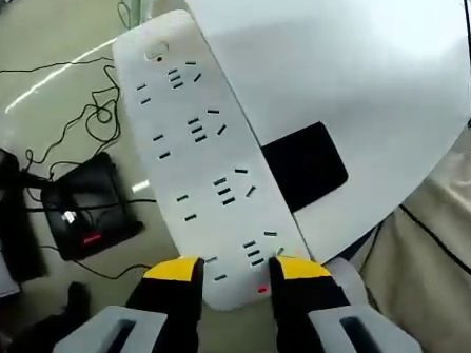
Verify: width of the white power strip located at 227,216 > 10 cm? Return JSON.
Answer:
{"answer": false}
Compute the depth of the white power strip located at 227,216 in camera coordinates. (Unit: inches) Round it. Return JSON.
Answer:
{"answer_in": 5}
